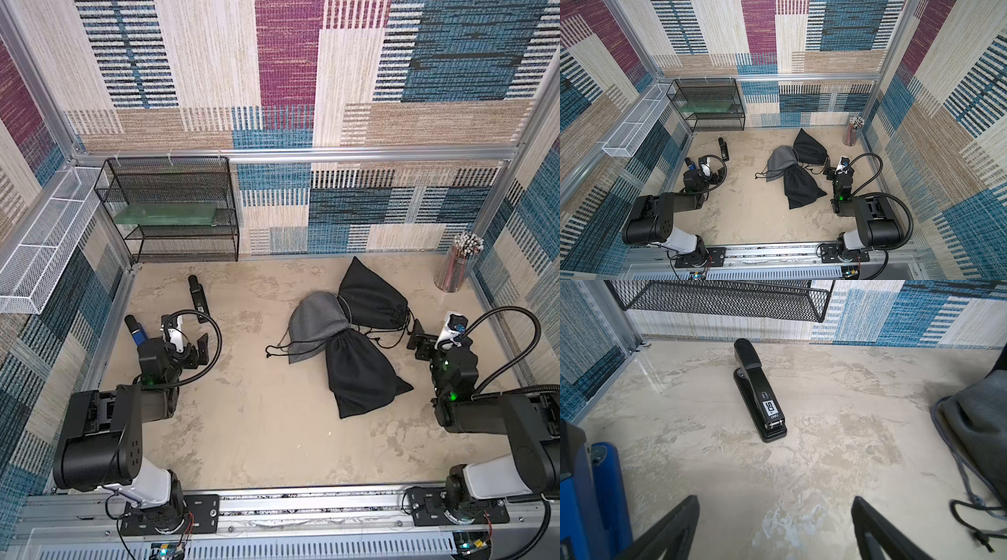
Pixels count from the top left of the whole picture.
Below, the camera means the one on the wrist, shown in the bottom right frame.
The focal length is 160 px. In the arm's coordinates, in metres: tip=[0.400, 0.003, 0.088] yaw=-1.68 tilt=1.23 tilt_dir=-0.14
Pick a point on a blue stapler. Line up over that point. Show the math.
Blue stapler: at (596, 486)
Going straight down, the gripper lands at: (770, 529)
Gap right in the image ≈ -0.164 m
Gap up in the image ≈ 0.027 m
Image right, in the arm's axes = (cos(yaw), sin(yaw)) = (cos(-1.68), sin(-1.68)) = (-0.109, -0.994)
Image up, in the arm's axes = (-sin(yaw), cos(yaw)) = (0.994, -0.109)
Move = gap right × image right + gap up × image up = -0.164 × (-0.109, -0.994) + 0.027 × (0.994, -0.109) = (0.045, 0.160) m
Target = tip + move = (0.400, 0.003) + (0.045, 0.160) = (0.445, 0.163) m
Length of the move = √(0.045² + 0.160²) = 0.166 m
Lined up before moving (within 0.02 m)? 0.166 ≥ 0.02, so no
